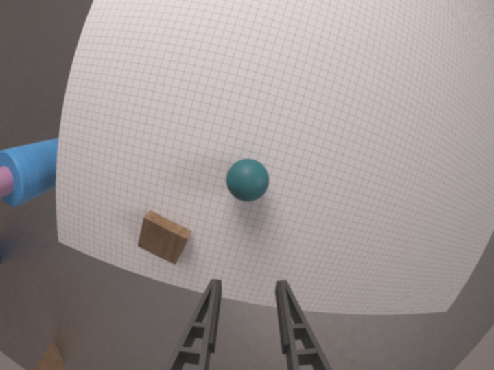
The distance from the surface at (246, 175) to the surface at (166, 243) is 0.132 m.
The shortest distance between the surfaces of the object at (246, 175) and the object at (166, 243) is 0.072 m.
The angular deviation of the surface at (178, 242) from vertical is 69 degrees.
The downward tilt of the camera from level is 74 degrees.
